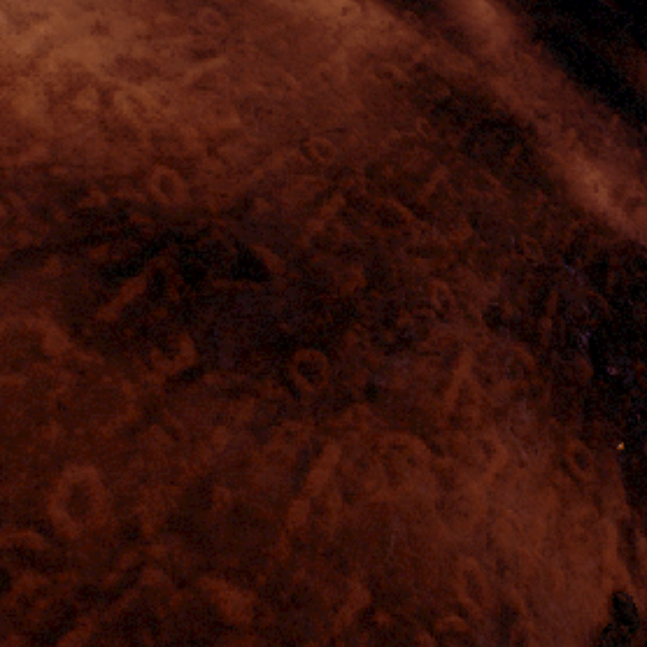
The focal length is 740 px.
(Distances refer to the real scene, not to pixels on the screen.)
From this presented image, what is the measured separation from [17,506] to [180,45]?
8.08ft

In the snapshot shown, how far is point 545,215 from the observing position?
4.65 metres

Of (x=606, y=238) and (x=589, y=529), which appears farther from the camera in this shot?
(x=606, y=238)

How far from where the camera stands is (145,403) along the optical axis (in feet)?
8.28

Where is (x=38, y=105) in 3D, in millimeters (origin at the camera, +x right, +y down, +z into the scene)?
(-1122, -880, 3033)

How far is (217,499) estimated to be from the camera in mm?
2436

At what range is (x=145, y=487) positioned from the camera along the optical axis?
237 centimetres

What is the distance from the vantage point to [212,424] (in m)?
2.60

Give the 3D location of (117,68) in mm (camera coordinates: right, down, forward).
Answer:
(-923, -1172, 3414)

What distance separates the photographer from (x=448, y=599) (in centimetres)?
266

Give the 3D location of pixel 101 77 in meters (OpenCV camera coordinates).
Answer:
(-0.97, -1.10, 3.32)

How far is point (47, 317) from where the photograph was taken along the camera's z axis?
8.29 feet

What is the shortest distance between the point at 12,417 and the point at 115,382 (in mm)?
322

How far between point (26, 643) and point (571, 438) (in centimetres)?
241

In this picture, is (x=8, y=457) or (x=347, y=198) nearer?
(x=8, y=457)

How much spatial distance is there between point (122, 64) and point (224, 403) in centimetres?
177

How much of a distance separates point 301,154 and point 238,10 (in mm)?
1157

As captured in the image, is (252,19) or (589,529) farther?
(252,19)

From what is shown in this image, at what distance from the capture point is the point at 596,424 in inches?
143

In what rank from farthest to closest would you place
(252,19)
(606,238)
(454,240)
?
(606,238), (252,19), (454,240)

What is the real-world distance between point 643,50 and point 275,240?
6.84 metres

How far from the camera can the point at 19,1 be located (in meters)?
3.33

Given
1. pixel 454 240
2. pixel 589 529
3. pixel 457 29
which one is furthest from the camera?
pixel 457 29
